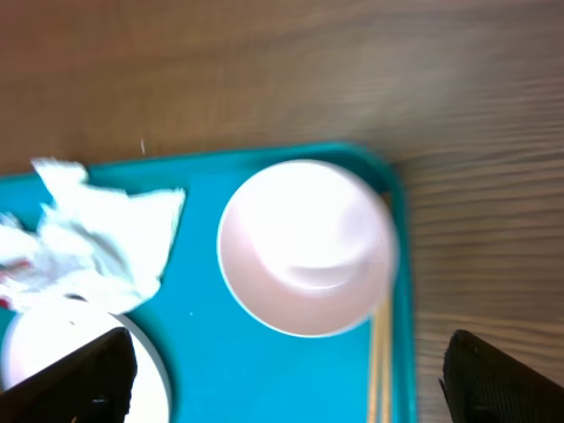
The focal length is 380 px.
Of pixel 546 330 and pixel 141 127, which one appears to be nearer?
pixel 546 330

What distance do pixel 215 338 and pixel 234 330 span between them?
0.021m

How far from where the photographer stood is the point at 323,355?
313 millimetres

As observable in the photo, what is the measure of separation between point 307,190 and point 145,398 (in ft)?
0.842

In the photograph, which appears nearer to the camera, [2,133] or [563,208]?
[563,208]

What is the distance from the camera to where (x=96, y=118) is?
33.6 centimetres

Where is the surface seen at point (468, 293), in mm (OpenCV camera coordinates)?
(136, 59, 274)

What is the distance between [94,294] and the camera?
0.327 metres

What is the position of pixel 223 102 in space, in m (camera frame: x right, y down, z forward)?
(-0.046, -0.086, 0.301)

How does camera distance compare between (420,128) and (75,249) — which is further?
(75,249)

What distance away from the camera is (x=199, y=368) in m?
0.349

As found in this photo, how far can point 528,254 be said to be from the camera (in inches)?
10.16

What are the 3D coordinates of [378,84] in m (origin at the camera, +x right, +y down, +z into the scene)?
(0.068, -0.090, 0.266)

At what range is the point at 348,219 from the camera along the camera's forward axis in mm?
283

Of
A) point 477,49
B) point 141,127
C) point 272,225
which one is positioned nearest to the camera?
point 477,49

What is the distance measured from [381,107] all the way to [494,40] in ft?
0.265

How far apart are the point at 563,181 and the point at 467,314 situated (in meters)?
0.112

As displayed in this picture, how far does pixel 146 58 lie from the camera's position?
31.3cm

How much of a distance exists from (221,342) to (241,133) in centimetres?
18.2

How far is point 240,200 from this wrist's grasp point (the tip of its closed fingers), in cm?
17.7

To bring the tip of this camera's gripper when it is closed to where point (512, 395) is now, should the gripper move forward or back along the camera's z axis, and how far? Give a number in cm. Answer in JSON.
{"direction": "back", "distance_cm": 2.8}

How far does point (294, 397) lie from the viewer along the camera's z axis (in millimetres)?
327

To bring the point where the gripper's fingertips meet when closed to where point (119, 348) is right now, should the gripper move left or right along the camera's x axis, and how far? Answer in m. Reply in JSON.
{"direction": "left", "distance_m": 0.039}

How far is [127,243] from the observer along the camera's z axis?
12.92 inches

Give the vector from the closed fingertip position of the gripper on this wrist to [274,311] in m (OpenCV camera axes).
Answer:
(-0.007, 0.036, 0.174)

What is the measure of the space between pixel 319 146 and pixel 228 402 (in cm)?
24.4

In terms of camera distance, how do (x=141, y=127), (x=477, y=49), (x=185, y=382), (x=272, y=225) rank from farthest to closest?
(x=185, y=382) > (x=141, y=127) > (x=272, y=225) > (x=477, y=49)
